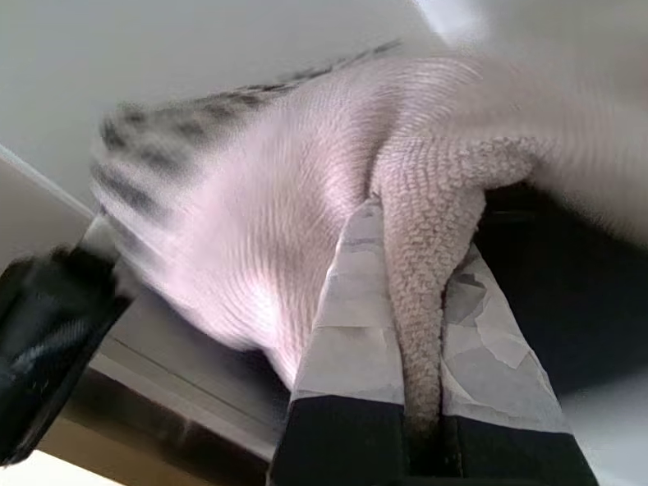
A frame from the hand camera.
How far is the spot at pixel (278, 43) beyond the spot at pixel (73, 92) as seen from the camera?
96 mm
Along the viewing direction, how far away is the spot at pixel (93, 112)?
489 mm
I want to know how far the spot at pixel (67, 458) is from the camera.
627 mm
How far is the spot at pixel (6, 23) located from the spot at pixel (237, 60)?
200 mm
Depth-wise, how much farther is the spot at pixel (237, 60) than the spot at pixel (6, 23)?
104 mm
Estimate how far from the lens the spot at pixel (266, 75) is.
567 mm
